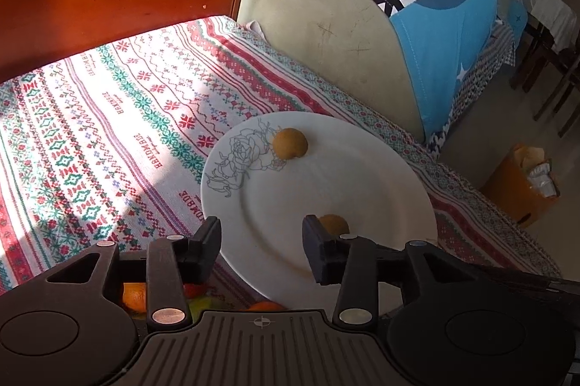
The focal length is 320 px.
The gripper's maximum opening is 52 mm. Is the small round brownish-orange fruit at pixel x=289, y=143 too wide to go between the fingers?
[1] Yes
[2] No
2
So if the white plate at pixel x=348, y=174 were to go to where the small round brownish-orange fruit at pixel x=289, y=143 is, what's that move in the camera's left/right, up/down and forward/back?
[1] right 55 mm; up 28 mm; back 10 mm
[2] left 55 mm; down 28 mm; back 10 mm
[3] left 55 mm; up 28 mm; back 10 mm
[4] right 55 mm; down 28 mm; back 10 mm
3
